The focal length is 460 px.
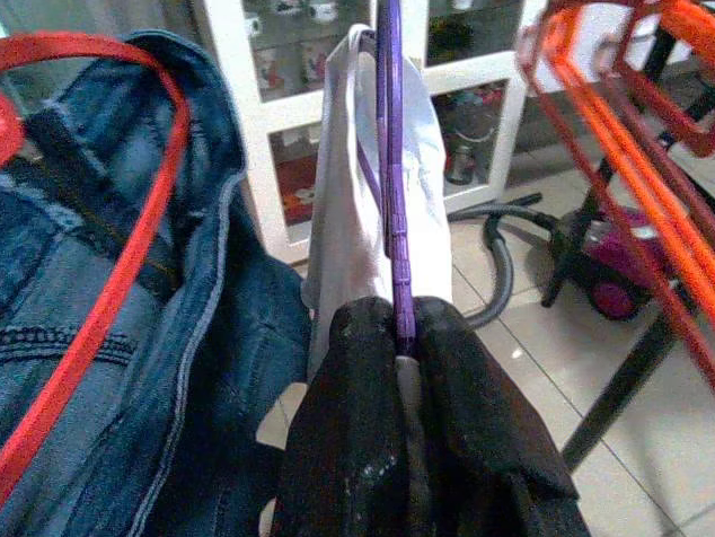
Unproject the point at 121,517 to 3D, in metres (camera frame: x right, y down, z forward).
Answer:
(-0.084, 0.088, 0.162)

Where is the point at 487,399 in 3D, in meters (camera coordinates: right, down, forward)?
(0.019, 0.019, 0.065)

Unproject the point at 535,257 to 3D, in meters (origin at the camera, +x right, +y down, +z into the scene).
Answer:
(0.428, -0.026, 1.102)

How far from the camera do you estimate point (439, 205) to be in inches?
7.54

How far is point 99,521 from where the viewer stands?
158mm

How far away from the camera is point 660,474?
2.525 ft

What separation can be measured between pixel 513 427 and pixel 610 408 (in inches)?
17.05

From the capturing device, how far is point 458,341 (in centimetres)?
7.6

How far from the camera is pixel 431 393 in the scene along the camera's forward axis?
69 mm

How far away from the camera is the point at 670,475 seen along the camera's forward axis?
76.8 cm

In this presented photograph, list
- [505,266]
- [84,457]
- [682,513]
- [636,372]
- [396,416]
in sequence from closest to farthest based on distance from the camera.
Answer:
[396,416] → [84,457] → [636,372] → [682,513] → [505,266]

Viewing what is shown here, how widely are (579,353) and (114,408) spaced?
931 millimetres

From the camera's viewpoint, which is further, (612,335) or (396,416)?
(612,335)

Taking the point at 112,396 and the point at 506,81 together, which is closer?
the point at 112,396

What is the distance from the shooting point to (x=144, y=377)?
7.05 inches

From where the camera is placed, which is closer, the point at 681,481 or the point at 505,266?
the point at 681,481

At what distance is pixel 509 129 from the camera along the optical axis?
1.05 metres

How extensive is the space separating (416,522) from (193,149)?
9.12 inches

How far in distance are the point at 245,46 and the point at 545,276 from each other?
31.20 inches

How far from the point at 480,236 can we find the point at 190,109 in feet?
3.23

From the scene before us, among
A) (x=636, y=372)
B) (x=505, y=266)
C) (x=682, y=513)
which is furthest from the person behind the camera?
(x=505, y=266)

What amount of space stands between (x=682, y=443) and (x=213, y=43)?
103.1 centimetres

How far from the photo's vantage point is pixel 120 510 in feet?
0.53
